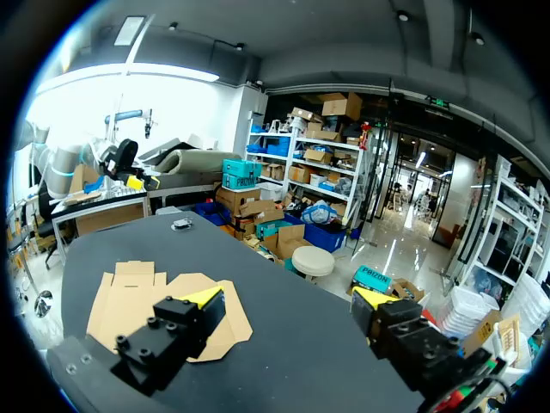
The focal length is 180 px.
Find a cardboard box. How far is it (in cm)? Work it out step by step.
Position in the image: (232, 200)
Endpoints: (237, 214), (238, 192)
Size in pixels = √((238 − 237)² + (214 − 192)²) = 22 px
Physical size ≈ 26.0 cm
Depth = focal length × physical size / size in pixels = 180 × 26.0 / 22 = 212.7 cm
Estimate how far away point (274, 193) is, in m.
2.802
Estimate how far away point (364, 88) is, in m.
2.128
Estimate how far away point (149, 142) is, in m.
2.111
